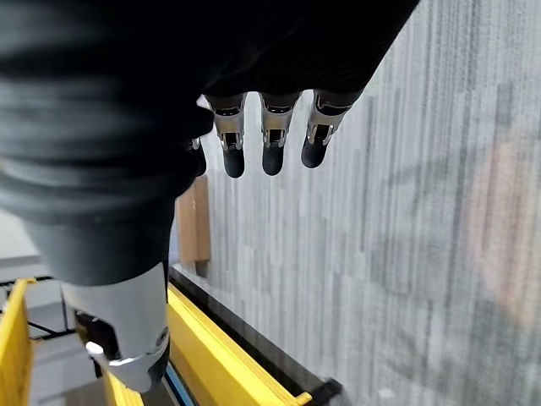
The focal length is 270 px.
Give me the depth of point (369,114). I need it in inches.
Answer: 22
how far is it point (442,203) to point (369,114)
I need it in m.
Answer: 0.23
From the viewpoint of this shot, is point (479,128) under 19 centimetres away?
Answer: Nope.
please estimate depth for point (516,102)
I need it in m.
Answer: 0.40
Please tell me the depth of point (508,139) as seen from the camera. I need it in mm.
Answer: 410
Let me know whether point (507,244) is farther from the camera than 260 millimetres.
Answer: Yep.
